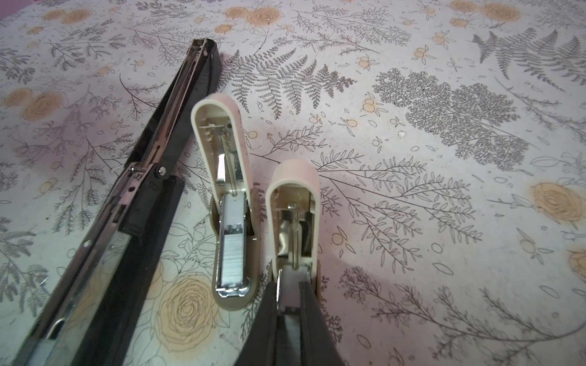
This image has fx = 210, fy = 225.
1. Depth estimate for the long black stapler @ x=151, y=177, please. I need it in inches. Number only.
5.4
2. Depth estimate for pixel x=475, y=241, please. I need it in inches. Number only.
5.2
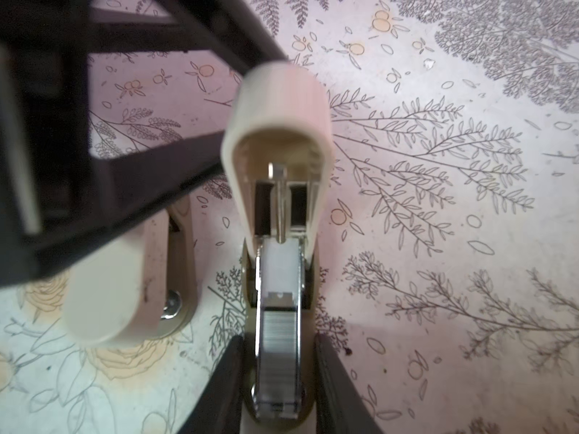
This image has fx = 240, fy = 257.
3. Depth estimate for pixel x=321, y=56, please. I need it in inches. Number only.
5.5
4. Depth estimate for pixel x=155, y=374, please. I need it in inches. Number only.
3.8
